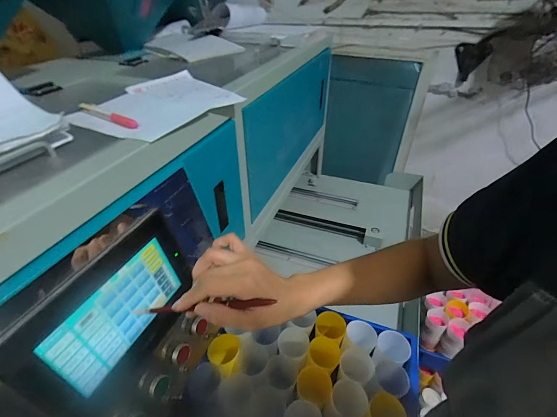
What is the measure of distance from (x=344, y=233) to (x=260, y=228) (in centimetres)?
31.3

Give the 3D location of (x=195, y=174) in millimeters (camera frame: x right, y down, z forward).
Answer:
(-137, -57, 494)

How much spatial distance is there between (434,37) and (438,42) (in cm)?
2.7

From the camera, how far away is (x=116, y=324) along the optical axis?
324 mm

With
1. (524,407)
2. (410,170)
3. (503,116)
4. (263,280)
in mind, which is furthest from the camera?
(410,170)

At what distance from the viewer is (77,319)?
0.937 feet

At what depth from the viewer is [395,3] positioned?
1.258 metres

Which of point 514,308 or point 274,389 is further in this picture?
point 274,389

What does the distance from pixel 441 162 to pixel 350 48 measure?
778 millimetres

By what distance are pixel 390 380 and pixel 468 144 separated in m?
1.393

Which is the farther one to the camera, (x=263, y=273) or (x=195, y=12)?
(x=195, y=12)

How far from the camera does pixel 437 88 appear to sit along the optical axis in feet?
4.579

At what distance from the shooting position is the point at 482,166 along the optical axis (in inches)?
62.35

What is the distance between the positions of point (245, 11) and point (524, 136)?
127.6 centimetres

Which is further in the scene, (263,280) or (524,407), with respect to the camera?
(263,280)

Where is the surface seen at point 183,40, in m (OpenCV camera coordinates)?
(-0.272, -0.481, 0.849)

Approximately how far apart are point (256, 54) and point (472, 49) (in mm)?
978

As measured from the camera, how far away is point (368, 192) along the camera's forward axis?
1306mm

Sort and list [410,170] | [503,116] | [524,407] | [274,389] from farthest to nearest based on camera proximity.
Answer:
[410,170]
[503,116]
[274,389]
[524,407]

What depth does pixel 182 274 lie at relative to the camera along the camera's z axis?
16.20 inches

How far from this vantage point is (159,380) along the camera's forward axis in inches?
14.45

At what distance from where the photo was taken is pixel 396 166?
1640 mm

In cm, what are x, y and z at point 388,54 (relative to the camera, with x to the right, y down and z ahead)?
(49.0, -68.6, 132.0)
